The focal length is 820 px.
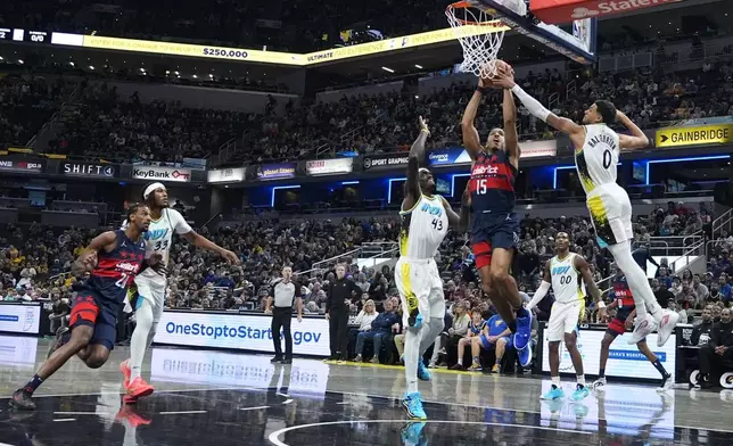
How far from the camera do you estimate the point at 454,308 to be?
59.6 ft

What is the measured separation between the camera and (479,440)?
22.2 ft

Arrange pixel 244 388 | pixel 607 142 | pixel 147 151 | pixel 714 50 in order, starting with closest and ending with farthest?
pixel 607 142 < pixel 244 388 < pixel 714 50 < pixel 147 151

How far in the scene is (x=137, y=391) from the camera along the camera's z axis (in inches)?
333

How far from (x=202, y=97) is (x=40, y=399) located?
40.0 meters

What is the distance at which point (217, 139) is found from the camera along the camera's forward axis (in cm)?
4516

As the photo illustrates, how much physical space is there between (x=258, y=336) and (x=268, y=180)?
64.9 ft

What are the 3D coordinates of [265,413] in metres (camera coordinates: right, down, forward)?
(-1.00, 1.89, 8.11)

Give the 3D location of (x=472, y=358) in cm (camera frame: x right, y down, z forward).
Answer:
(221, 282, 1698)

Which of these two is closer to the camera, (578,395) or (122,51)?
(578,395)

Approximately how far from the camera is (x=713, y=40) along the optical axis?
34.2 metres

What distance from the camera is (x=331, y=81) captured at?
48188 millimetres

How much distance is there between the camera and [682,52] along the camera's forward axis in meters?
34.7

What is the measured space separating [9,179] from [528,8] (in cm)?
3847

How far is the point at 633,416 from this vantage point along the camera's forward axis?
912 centimetres

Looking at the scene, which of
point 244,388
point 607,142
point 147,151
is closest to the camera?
point 607,142

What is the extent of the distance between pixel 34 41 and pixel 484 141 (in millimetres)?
25008

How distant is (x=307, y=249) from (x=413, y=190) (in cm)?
2449

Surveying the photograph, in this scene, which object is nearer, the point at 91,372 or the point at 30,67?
the point at 91,372

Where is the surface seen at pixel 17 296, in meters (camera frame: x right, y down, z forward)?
(-11.87, 2.50, 27.88)

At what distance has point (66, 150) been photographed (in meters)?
42.0

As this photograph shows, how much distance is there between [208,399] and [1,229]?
112ft

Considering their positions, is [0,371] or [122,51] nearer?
[0,371]
